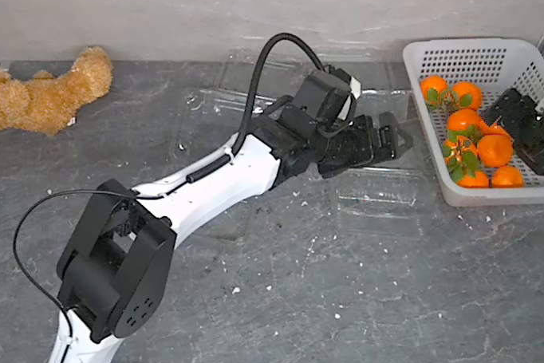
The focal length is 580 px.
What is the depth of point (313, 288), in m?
0.920
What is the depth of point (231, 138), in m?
0.669
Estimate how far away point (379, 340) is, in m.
0.870
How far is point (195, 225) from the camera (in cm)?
59.0
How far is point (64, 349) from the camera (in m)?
0.586
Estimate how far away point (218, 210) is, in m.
0.620
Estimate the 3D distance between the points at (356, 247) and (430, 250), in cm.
12.1
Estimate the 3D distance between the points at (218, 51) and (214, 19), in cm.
8.2
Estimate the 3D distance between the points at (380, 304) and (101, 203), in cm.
54.4
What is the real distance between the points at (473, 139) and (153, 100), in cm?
61.1
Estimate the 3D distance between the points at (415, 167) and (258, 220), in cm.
30.2
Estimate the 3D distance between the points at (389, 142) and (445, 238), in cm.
29.8
